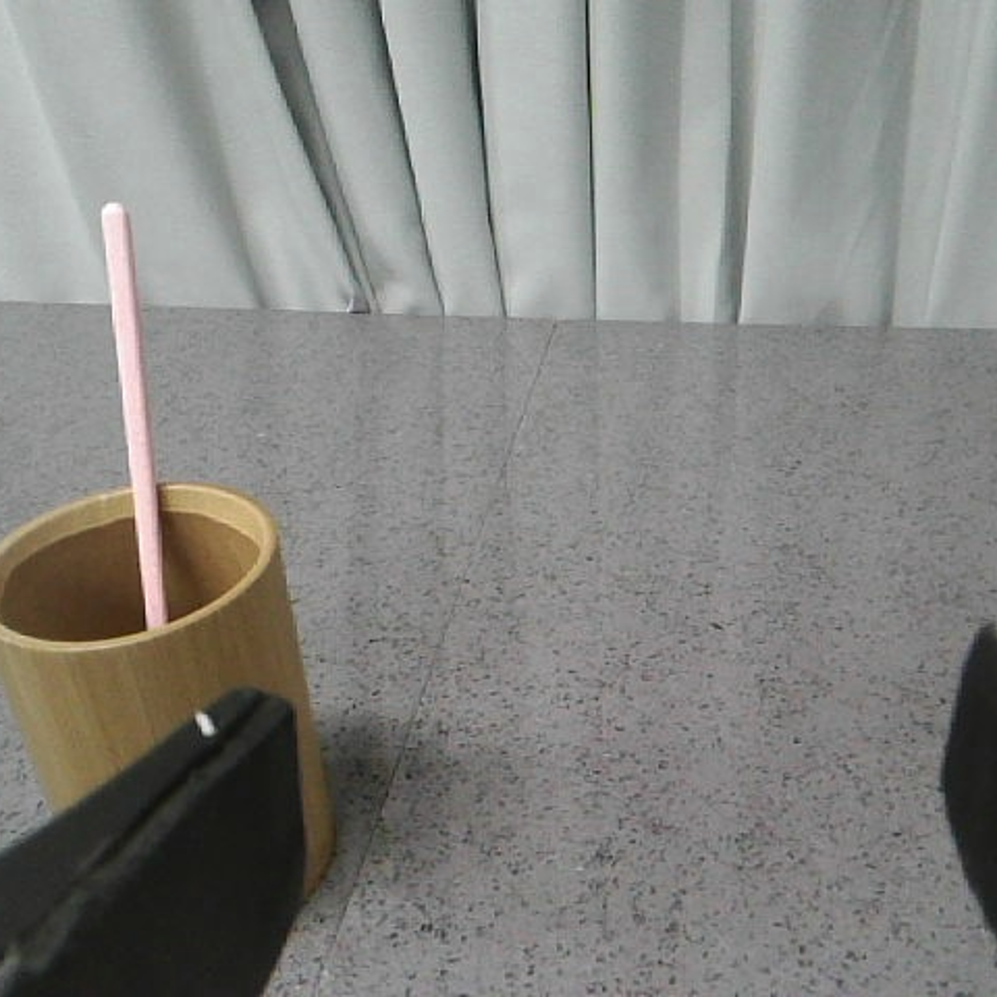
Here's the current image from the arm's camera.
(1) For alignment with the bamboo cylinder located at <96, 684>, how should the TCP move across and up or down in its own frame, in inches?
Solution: 5.3 in left; 2.9 in down.
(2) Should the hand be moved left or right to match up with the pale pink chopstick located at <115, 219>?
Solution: Left.
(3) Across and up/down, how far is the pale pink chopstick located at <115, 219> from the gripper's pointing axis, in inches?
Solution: 6.0 in left; 1.3 in up.
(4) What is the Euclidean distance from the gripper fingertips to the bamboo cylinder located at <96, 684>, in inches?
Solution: 8.0 in.
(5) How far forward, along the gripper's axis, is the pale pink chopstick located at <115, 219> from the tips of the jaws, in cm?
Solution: 22.8 cm.
